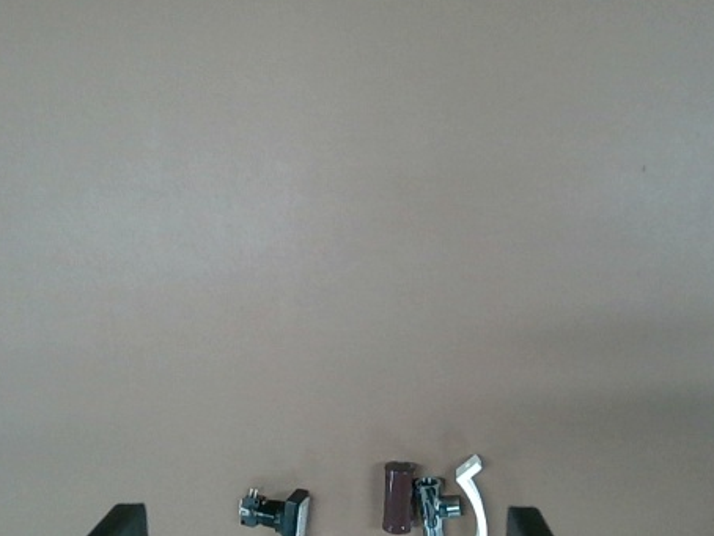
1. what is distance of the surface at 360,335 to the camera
0.571 metres
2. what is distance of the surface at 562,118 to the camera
0.555 metres
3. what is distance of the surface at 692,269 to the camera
0.548 metres
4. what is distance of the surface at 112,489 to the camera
0.590 metres
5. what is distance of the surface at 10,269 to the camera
0.595 metres
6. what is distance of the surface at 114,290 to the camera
0.588 metres
